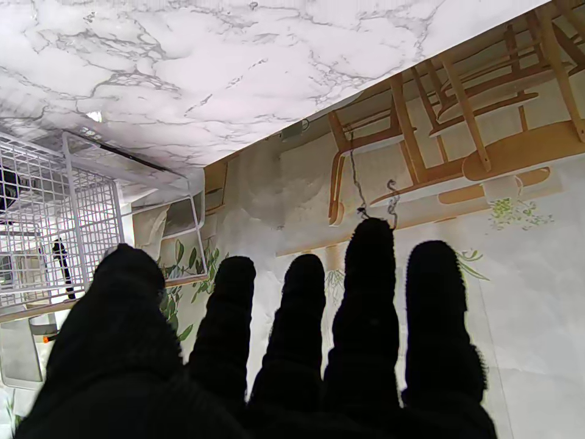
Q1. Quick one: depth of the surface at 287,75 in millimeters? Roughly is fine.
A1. 339

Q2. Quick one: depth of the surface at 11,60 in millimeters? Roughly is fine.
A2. 233

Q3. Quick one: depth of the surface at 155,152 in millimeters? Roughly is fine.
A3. 446

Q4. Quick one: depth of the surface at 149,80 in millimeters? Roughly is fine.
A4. 294

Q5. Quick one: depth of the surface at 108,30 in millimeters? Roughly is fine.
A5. 229

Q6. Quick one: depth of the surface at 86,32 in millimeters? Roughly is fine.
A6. 226

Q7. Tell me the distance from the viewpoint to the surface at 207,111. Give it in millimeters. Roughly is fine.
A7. 374

